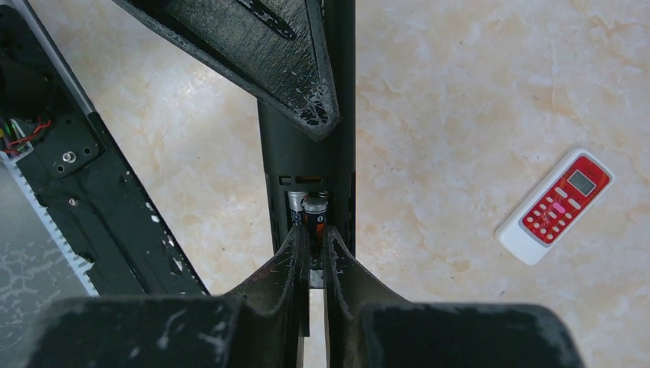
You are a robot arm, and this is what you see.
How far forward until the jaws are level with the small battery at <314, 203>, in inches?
0.3 in

